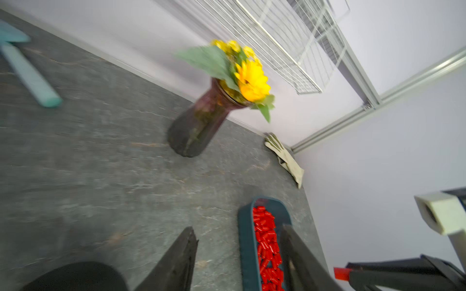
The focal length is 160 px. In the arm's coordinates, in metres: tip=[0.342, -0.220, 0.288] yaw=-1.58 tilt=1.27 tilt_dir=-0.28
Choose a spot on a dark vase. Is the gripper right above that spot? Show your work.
Dark vase: at (193, 129)
Going straight down, the gripper lands at: (121, 271)
Offset right in the picture ≈ 0.030 m
Offset up in the picture ≈ 0.236 m
Picture right, in the arm's axes = (cos(yaw), sin(yaw)) = (cos(-1.58), sin(-1.58)) = (-0.009, -1.000)
Picture up, in the arm's axes = (-sin(yaw), cos(yaw)) = (1.000, -0.009)
Move = offset right × picture right + offset up × picture up = 0.030 × (-0.009, -1.000) + 0.236 × (1.000, -0.009) = (0.236, -0.032) m
New position = tip + move = (0.342, -0.220) + (0.236, -0.032) = (0.578, -0.252) m
Length of the move = √(0.236² + (-0.032)²) = 0.238 m
Lined up (within 0.02 m)? 0.238 ≥ 0.02, so no
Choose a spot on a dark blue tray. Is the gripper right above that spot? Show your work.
Dark blue tray: at (274, 205)
Going straight down, the gripper lands at: (121, 271)
Offset right in the picture ≈ 0.335 m
Offset up in the picture ≈ 0.161 m
Picture right, in the arm's axes = (cos(yaw), sin(yaw)) = (cos(-1.58), sin(-1.58)) = (-0.009, -1.000)
Picture up, in the arm's axes = (-sin(yaw), cos(yaw)) = (1.000, -0.009)
Move = offset right × picture right + offset up × picture up = 0.335 × (-0.009, -1.000) + 0.161 × (1.000, -0.009) = (0.158, -0.336) m
New position = tip + move = (0.342, -0.220) + (0.158, -0.336) = (0.500, -0.556) m
Length of the move = √(0.158² + (-0.336)²) = 0.371 m
Lined up (within 0.02 m)? 0.371 ≥ 0.02, so no
